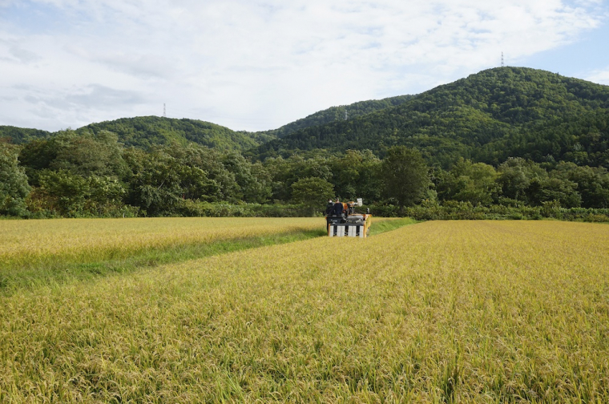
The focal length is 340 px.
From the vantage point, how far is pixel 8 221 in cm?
2489

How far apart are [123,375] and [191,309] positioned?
1928 mm

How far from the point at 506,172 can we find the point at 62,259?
79.1 meters

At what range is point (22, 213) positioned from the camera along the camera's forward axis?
101 feet

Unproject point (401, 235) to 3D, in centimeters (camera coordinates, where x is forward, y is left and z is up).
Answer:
(2127, -602, -207)

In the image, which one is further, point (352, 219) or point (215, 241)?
point (352, 219)

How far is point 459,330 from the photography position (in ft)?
13.9

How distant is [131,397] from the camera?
10.1 ft

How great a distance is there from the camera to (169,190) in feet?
146

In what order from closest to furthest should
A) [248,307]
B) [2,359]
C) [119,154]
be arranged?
[2,359] < [248,307] < [119,154]

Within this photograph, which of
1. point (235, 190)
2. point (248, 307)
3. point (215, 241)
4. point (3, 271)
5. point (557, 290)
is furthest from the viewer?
point (235, 190)

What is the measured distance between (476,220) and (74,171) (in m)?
55.1

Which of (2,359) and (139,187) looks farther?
(139,187)

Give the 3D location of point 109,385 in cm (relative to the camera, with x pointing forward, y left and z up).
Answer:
(329, 189, -177)

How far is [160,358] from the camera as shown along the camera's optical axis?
12.0 feet

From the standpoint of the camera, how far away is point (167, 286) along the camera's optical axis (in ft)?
22.4

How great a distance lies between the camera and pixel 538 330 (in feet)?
14.2

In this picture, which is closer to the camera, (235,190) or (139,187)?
(139,187)

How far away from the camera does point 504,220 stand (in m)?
50.5

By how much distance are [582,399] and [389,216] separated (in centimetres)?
5306

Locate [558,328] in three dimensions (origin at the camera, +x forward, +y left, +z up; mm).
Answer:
(4379, -3257, -1621)

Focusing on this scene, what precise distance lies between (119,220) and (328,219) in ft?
62.4

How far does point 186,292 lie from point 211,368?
3.31 meters
